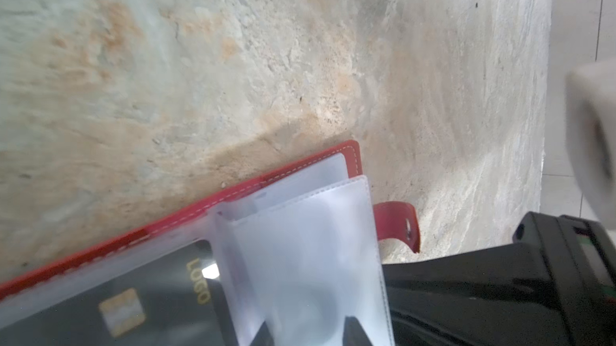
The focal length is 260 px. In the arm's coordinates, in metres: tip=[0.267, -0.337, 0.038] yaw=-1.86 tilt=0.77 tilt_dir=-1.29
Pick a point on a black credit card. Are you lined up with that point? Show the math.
Black credit card: pixel (140, 339)
Spot straight below the gripper: (308, 331)
Error right in the picture ≈ -0.048 m
Error up in the picture ≈ 0.010 m, after correcting for the viewing angle (in raw pixels, the point is below the landing spot)
Picture right, in the arm's axes = (cos(yaw), sin(yaw)) = (cos(-1.86), sin(-1.86)) = (-0.285, -0.958)
Picture up, in the arm's axes = (-sin(yaw), cos(yaw)) = (0.958, -0.285)
Move = error right × picture right + error up × picture up = -0.048 × (-0.285, -0.958) + 0.010 × (0.958, -0.285) = (0.023, 0.043) m
New position = tip + move = (0.267, -0.337) + (0.023, 0.043) = (0.290, -0.294) m
Distance to move = √(0.023² + 0.043²) = 0.049 m
Lined up (within 0.02 m)? 0.049 ≥ 0.02, so no
